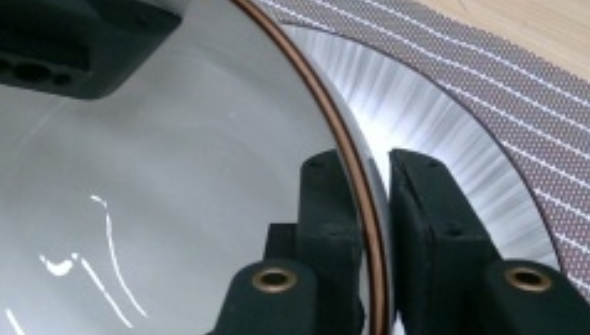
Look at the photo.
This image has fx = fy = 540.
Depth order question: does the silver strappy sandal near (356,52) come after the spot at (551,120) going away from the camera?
No silver strappy sandal in view, so I can't say.
Is distance camera to the bowl near (45,207) smaller than 30 cm?
Yes
From the camera's point of view, which is nearer: the spot at (504,3) or the spot at (179,271)?
The spot at (179,271)
